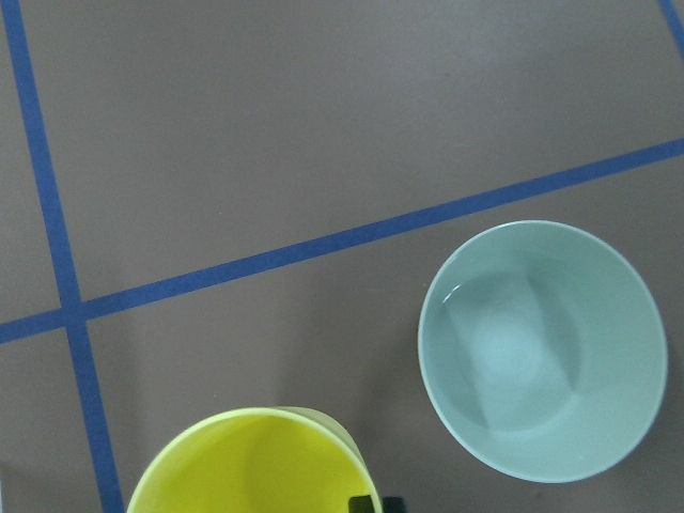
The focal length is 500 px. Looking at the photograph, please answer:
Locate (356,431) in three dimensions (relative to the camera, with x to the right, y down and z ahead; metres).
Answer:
(0.007, 0.087, 0.252)

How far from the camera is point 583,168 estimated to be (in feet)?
0.971

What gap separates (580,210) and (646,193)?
4.4 cm

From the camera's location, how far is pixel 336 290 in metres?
0.266

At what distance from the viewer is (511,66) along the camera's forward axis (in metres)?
0.305

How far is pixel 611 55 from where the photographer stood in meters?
0.314

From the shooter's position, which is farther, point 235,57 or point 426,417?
point 235,57

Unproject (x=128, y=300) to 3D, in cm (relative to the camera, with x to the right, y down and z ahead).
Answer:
(-11.0, 2.1, 25.5)

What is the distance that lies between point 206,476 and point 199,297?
3.54 inches

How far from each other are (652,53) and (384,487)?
0.311 m

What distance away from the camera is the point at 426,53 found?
0.301m

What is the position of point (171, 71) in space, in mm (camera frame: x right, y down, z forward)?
(-97, -107, 283)

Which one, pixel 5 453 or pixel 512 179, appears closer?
pixel 5 453

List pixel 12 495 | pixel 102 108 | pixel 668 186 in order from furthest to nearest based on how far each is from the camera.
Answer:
pixel 668 186
pixel 102 108
pixel 12 495

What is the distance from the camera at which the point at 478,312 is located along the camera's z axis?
0.271 metres

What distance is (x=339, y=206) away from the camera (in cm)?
27.6

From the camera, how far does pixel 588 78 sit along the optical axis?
0.308 m

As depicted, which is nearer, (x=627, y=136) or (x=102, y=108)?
(x=102, y=108)

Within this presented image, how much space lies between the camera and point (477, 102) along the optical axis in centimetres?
29.8

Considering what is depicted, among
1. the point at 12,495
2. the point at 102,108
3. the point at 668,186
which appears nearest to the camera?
the point at 12,495

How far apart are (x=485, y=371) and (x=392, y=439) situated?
0.061 metres

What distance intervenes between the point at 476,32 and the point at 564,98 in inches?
2.68

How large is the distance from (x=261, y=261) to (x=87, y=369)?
101 millimetres
